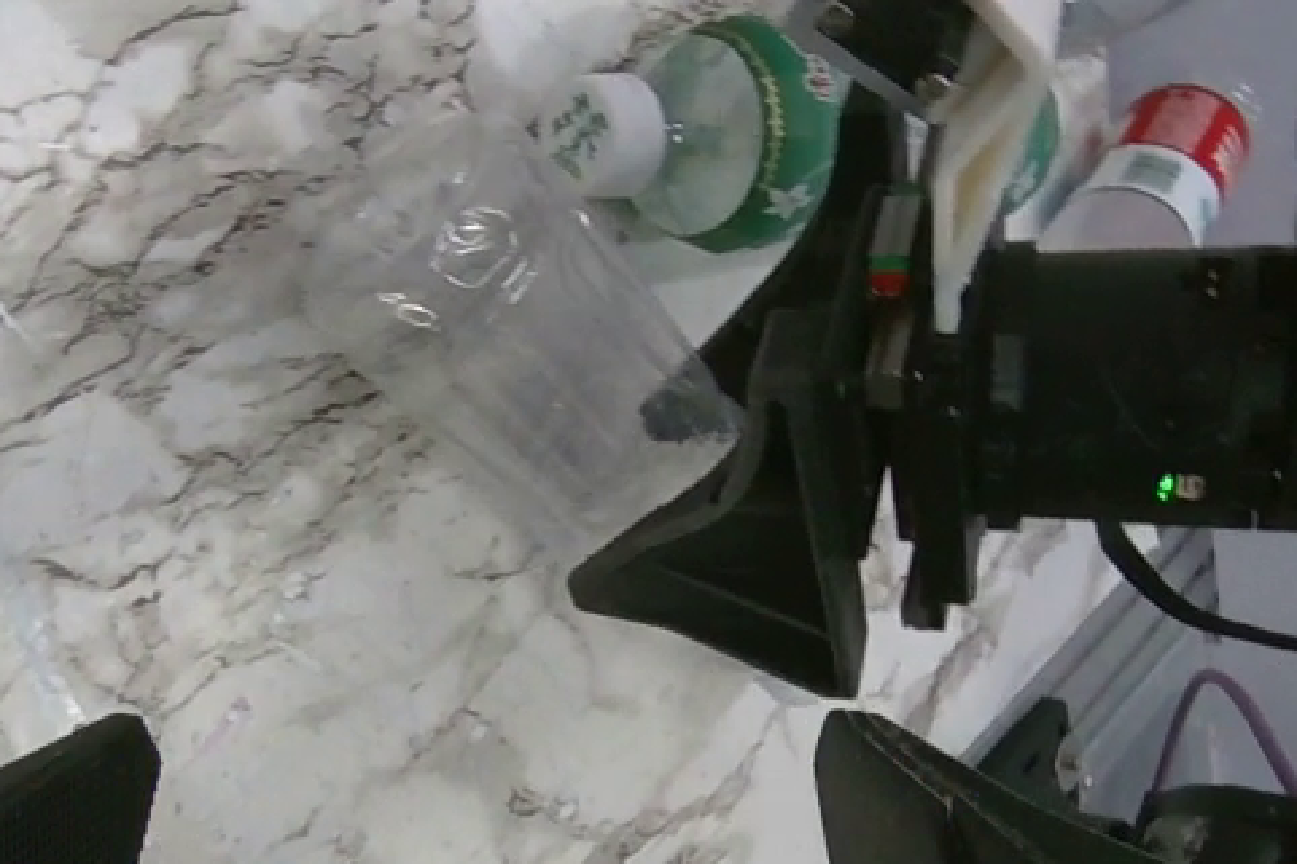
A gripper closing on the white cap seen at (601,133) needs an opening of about 0.029 m.
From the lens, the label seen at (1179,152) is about 0.525 m away.
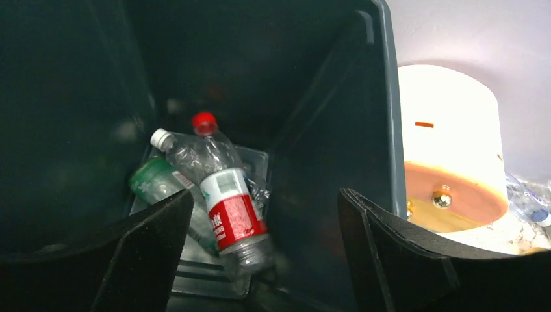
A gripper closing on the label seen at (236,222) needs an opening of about 0.057 m.
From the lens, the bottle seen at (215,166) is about 0.386 m away.
